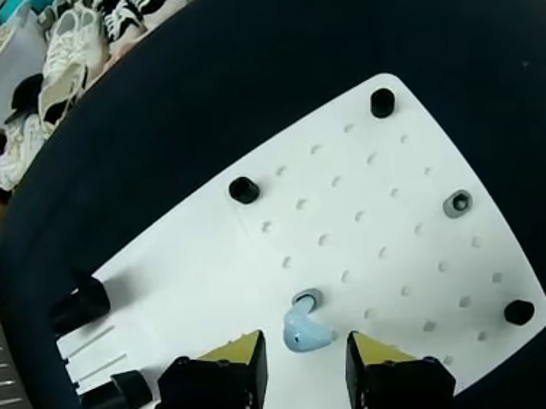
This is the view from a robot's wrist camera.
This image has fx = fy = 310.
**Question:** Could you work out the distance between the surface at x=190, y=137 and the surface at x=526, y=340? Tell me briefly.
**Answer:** About 22.1 centimetres.

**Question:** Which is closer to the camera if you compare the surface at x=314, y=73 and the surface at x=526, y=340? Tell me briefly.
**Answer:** the surface at x=526, y=340

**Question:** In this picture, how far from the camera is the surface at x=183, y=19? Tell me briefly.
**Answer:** Approximately 22.0 centimetres.

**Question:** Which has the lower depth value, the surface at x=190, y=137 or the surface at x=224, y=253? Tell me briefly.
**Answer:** The surface at x=224, y=253 is the nearer one.

